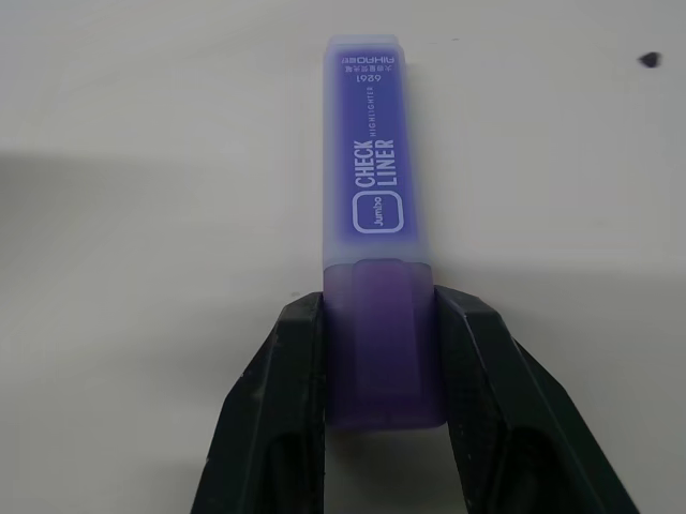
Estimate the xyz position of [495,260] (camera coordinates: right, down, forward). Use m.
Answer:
(0.043, 0.001, 0.115)

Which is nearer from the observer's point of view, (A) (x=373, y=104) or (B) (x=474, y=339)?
(B) (x=474, y=339)

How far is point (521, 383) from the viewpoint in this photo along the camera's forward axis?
6.3cm

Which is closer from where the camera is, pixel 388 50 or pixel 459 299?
pixel 459 299

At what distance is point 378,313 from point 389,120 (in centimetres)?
5.0

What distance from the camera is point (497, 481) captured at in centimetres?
6.4

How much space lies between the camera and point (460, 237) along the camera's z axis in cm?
11.8

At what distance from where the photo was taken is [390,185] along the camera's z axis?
0.098 meters

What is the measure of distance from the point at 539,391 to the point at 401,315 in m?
0.030

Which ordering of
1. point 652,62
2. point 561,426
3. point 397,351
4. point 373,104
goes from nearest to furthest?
point 561,426 → point 397,351 → point 373,104 → point 652,62

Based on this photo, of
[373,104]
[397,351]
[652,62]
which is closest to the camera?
[397,351]

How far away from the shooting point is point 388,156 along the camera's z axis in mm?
102

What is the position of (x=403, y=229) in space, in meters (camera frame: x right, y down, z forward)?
(0.014, -0.006, 0.094)

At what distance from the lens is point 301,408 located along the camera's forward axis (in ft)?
0.203

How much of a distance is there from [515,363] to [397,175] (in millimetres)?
51

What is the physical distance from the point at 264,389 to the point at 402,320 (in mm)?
33

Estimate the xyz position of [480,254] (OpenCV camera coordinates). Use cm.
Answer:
(3.9, -0.1, 11.5)

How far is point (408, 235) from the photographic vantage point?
93 millimetres

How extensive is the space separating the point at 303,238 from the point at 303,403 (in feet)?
0.204

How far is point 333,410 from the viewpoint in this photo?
0.265ft

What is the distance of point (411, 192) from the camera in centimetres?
9.8

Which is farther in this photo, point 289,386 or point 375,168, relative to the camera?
point 375,168
